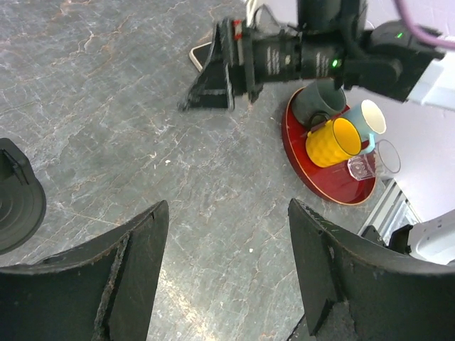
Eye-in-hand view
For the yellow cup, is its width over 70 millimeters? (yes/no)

yes

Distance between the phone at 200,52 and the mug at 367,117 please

roughly 373 millimeters

